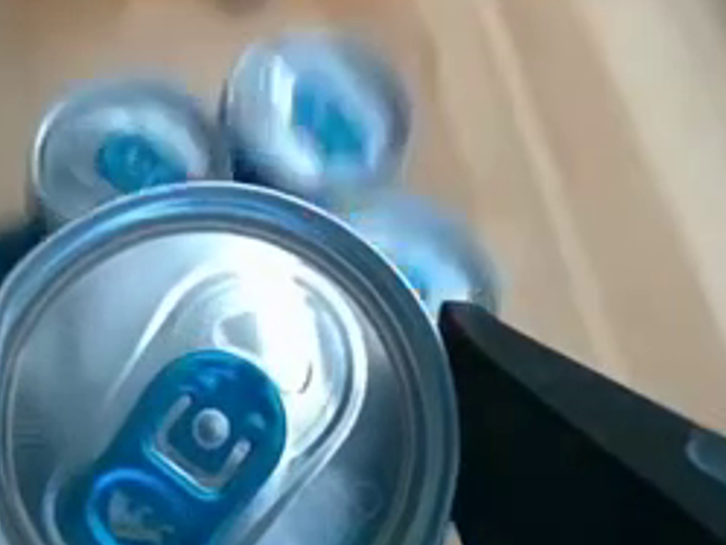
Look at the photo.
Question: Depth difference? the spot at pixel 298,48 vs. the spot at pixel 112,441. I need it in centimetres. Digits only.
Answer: 17.6

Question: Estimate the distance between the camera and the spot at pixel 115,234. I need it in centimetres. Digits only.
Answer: 9.6

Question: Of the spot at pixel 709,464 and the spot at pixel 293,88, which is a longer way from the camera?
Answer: spot at pixel 293,88

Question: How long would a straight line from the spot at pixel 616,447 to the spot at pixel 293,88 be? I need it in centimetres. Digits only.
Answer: 19.3

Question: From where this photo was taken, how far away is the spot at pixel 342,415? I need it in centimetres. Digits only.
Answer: 9.8

